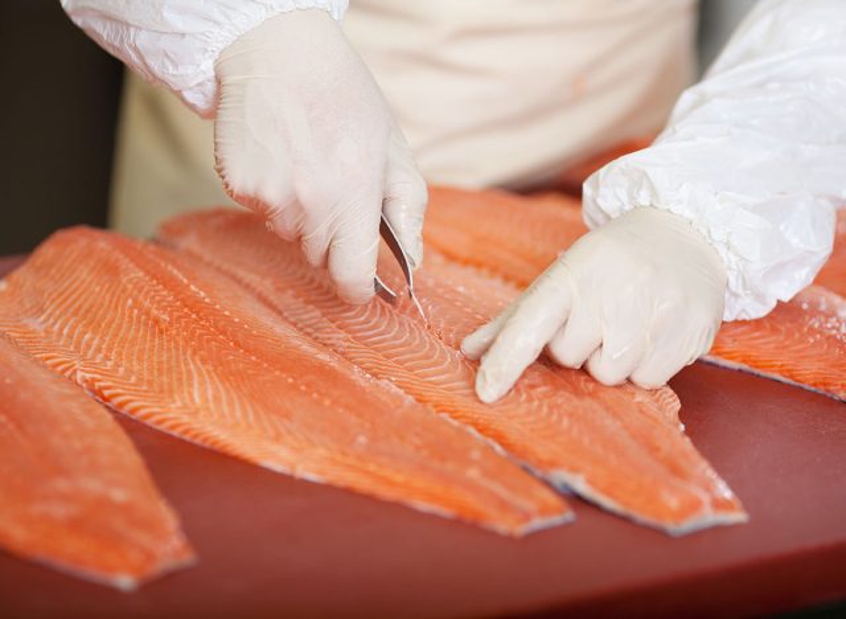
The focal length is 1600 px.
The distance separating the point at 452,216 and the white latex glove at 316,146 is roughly 219 mm.
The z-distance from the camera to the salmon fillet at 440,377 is 860 mm.
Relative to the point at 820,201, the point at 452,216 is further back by 147 mm.
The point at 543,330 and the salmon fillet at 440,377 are 63 mm apart.
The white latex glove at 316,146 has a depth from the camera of 903 mm.
